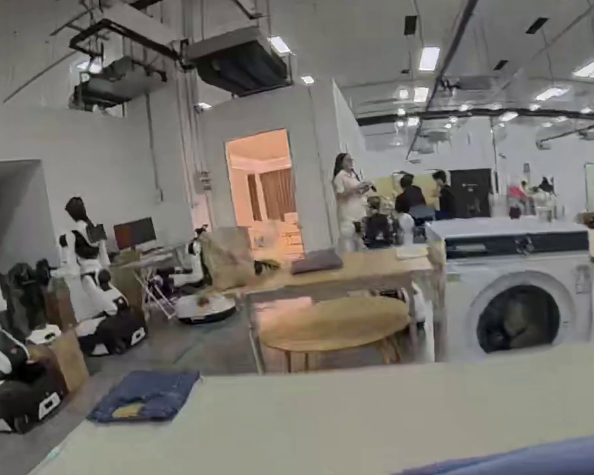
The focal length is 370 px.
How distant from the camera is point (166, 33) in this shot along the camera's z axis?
408.5 cm

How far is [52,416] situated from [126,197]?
3.891 metres

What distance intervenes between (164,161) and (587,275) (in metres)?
6.005

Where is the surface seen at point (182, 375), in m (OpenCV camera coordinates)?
(-0.340, 0.377, 1.004)

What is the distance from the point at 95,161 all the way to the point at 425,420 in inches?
222.08

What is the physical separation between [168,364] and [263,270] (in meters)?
1.588

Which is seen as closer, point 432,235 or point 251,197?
point 432,235

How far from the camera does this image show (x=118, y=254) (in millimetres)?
4917

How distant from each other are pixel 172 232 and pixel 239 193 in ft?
4.444

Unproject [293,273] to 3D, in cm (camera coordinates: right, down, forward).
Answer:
(-1.6, 15.1, 159.5)

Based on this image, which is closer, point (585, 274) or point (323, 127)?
point (585, 274)

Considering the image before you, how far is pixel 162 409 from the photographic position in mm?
808

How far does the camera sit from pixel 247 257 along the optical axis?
1.552 meters

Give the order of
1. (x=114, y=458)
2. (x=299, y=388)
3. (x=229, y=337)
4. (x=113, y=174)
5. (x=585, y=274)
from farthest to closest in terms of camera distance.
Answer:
1. (x=113, y=174)
2. (x=229, y=337)
3. (x=585, y=274)
4. (x=299, y=388)
5. (x=114, y=458)

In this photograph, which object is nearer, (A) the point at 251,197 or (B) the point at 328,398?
(B) the point at 328,398

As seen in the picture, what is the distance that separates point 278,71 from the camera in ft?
19.058

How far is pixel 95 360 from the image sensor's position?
316.3 cm

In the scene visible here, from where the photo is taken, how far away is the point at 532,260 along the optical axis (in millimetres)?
1156

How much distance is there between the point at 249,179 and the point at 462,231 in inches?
227.14

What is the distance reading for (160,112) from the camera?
5.904 meters

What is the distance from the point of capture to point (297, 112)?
6.202 m

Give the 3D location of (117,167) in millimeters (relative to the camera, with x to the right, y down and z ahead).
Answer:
(-2735, -1179, 5428)

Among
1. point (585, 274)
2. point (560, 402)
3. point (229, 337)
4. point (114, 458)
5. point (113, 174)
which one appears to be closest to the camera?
point (560, 402)
